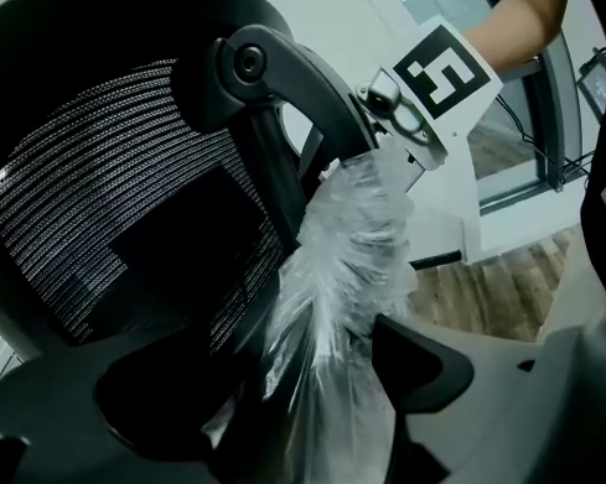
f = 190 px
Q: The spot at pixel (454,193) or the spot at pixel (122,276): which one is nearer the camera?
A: The spot at pixel (122,276).
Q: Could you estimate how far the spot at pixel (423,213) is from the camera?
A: 92.3 cm.
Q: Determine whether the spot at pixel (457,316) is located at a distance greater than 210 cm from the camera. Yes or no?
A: No.
